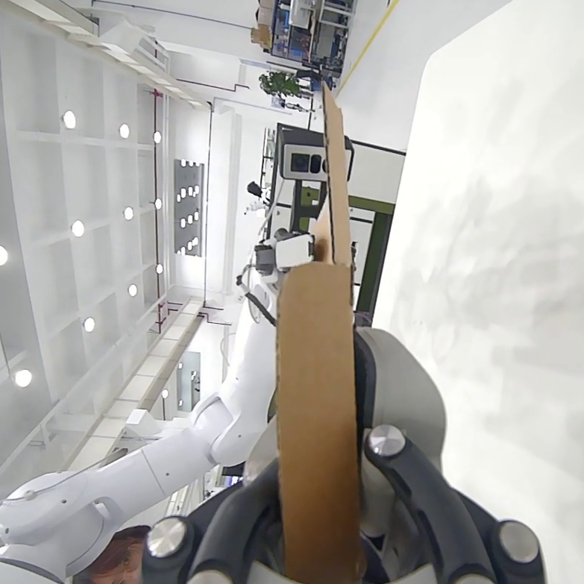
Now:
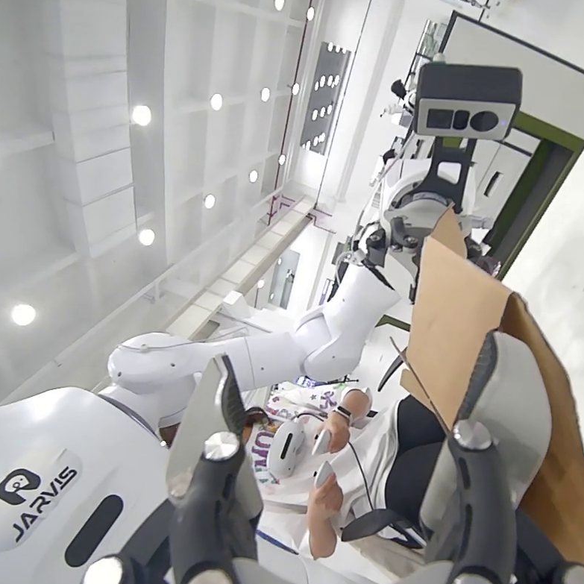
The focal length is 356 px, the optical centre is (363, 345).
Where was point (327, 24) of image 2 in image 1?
[175, 144]
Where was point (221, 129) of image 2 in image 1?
[88, 253]
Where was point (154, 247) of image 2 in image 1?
[34, 387]
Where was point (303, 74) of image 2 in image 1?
[163, 190]
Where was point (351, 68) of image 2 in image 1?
[208, 177]
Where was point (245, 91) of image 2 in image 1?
[106, 214]
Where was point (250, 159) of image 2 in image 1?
[125, 275]
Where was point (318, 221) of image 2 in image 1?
[210, 317]
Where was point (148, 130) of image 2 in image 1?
[6, 269]
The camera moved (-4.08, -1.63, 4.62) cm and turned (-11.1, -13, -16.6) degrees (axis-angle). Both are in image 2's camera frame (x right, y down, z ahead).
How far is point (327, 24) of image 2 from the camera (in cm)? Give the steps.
Same point in image 1: (175, 144)
Lens distortion: too large to triangulate
Estimated depth ≈ 540.4 cm
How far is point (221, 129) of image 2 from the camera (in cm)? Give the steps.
Same point in image 1: (88, 253)
Lens distortion: too large to triangulate
Estimated depth ≈ 504.9 cm
